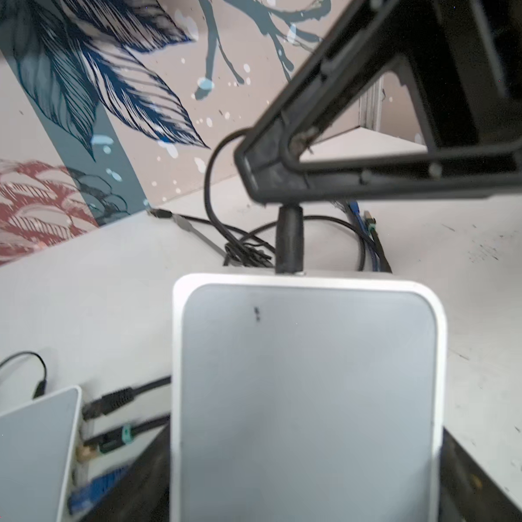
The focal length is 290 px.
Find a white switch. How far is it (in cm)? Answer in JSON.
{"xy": [306, 393], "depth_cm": 6.8}
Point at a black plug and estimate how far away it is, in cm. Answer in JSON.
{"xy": [289, 239], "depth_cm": 8.2}
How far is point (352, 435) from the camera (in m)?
0.069
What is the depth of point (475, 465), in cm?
7.0
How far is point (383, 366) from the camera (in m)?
0.068
